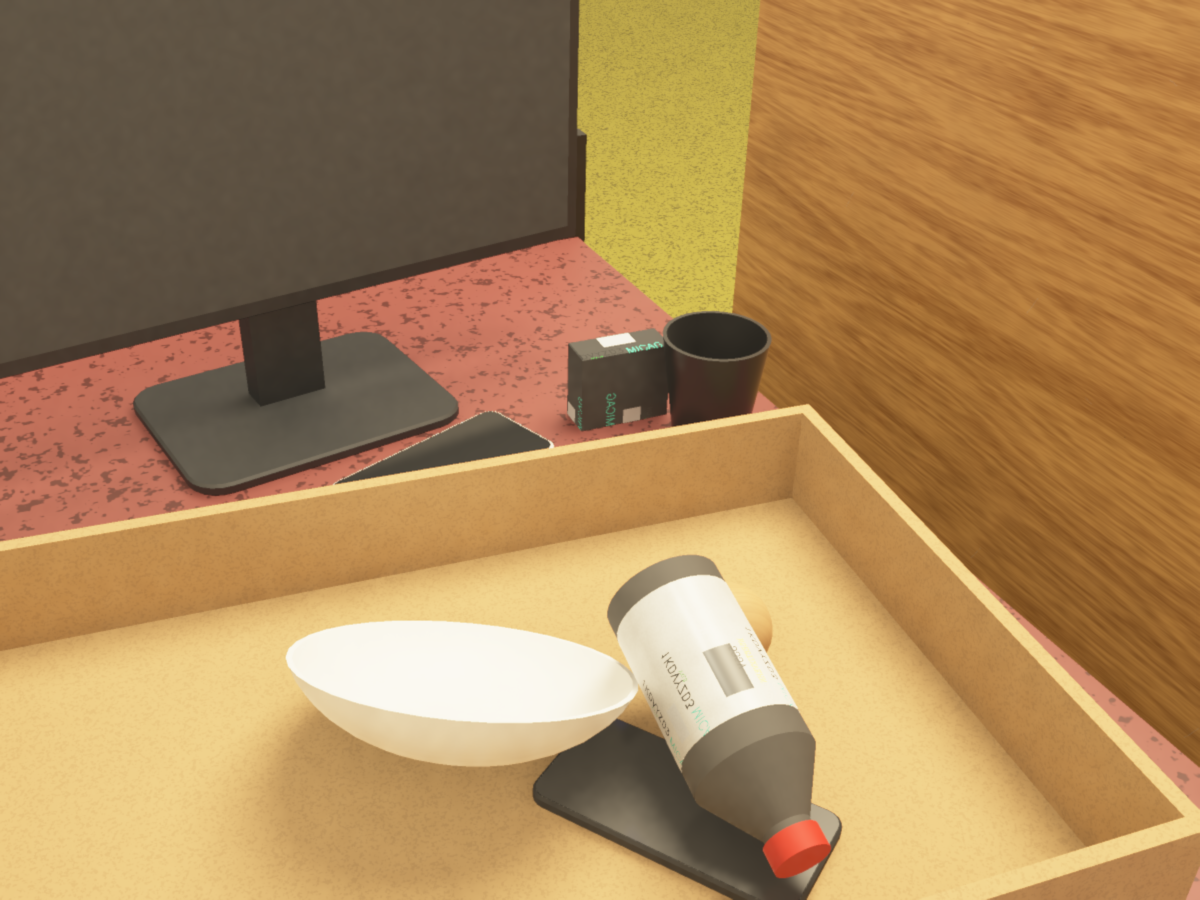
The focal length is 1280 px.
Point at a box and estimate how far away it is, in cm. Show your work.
Position in the image: (616, 379)
Opposite edges: (608, 336), (623, 422)
Size in the image = √((623 - 608)² + (422 - 336)²) = 87 px
Physical size ≈ 7.1 cm
Depth = focal length × physical size / size in the image = 1280 × 7.1 / 87 = 104.5 cm
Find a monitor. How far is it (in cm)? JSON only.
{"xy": [270, 198], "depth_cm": 92.0}
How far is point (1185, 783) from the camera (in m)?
0.711
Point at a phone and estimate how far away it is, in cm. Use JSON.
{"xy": [664, 816], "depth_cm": 66.7}
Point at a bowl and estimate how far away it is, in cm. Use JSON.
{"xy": [460, 688], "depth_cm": 75.2}
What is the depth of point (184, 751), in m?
0.708
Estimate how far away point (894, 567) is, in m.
0.808
